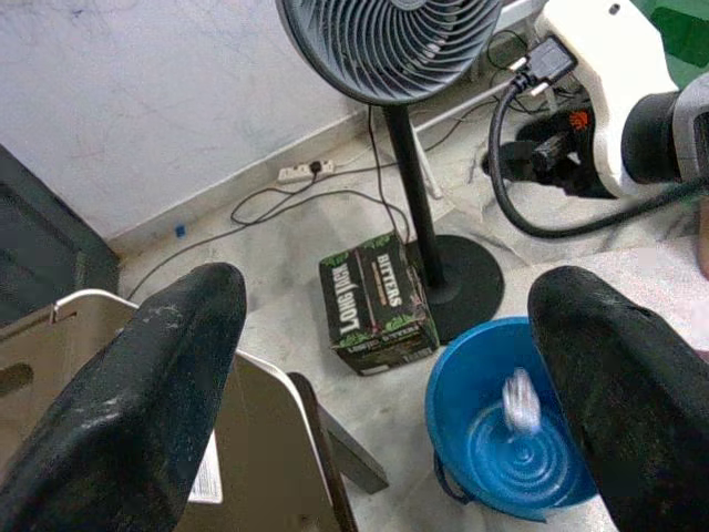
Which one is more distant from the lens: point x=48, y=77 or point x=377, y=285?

point x=48, y=77

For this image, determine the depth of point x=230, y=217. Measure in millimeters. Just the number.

1324

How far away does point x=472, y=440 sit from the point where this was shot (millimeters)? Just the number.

778

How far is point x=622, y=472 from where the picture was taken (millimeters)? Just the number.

70

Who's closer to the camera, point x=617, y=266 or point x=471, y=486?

point x=471, y=486

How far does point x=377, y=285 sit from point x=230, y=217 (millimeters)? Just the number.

638

